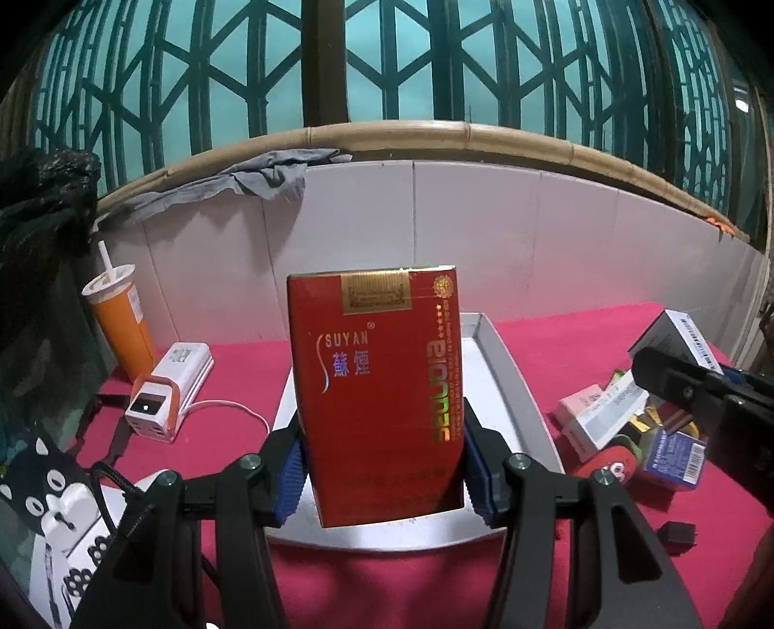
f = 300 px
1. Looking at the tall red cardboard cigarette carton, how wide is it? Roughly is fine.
50 millimetres
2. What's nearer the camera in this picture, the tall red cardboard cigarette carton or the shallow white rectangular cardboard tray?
the tall red cardboard cigarette carton
